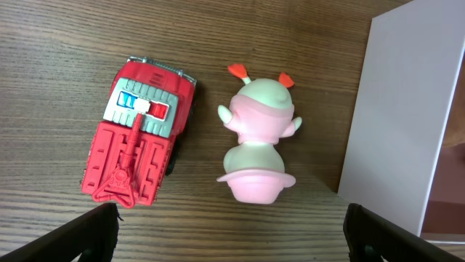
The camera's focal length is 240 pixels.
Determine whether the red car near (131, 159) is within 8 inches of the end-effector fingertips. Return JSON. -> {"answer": true}
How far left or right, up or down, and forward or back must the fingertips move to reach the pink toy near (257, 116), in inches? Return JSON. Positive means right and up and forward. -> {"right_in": 0.8, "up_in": 0.0, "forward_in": 4.0}
